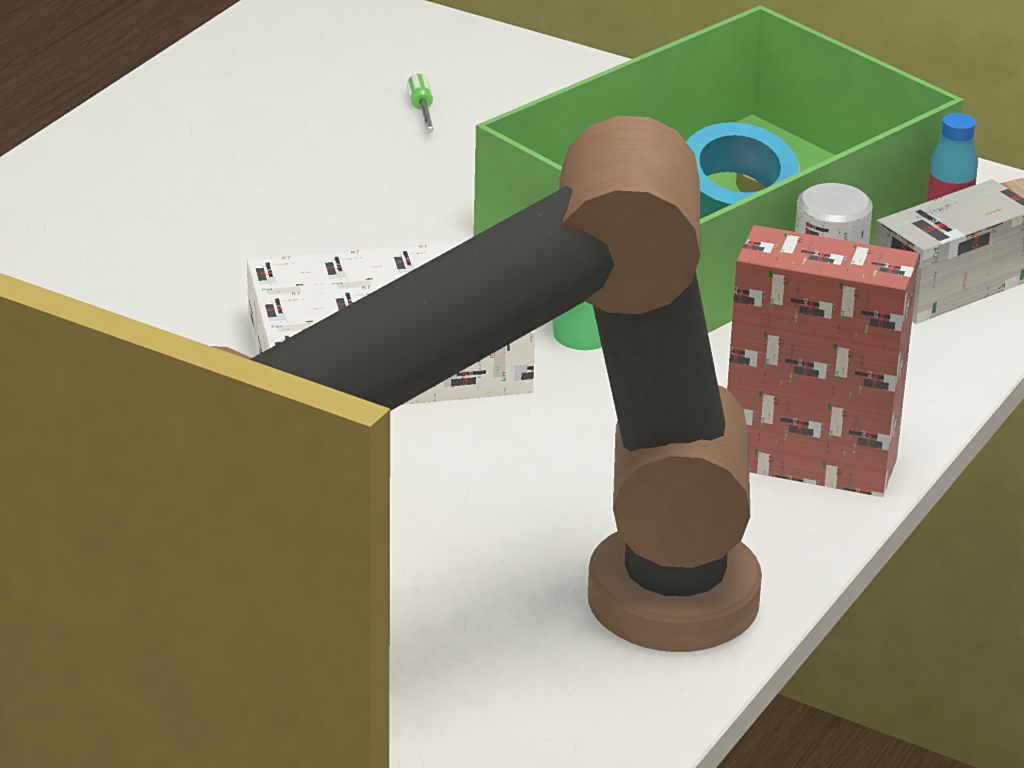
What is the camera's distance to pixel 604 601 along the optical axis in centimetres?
241.4

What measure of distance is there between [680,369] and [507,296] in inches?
6.86

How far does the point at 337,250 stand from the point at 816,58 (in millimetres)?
516

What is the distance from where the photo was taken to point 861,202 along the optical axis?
9.036 feet

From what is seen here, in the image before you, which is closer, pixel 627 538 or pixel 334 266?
pixel 627 538

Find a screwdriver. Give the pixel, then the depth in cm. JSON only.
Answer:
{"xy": [421, 97], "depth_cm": 312.6}

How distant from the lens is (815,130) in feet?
10.11

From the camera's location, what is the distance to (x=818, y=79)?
305.2 centimetres

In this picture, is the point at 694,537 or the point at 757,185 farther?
the point at 757,185

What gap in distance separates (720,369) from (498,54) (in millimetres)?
627

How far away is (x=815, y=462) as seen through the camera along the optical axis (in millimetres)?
2589

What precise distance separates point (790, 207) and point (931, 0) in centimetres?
53.0

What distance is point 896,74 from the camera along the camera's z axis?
2971 millimetres

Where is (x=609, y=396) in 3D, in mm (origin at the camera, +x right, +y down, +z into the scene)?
(84, 11, 2706)

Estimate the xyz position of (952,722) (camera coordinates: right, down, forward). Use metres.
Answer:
(0.517, 0.398, 3.682)

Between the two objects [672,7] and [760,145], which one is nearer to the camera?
[760,145]

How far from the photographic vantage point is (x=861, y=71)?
300.4cm

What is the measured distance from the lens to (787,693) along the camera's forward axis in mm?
3795
